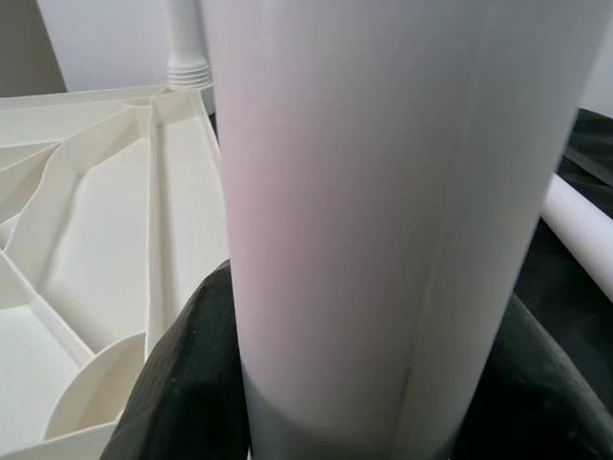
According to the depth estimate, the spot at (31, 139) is 35.1 centimetres from the camera.
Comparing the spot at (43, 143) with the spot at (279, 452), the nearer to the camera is the spot at (279, 452).
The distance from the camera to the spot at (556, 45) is 4.2 centimetres.
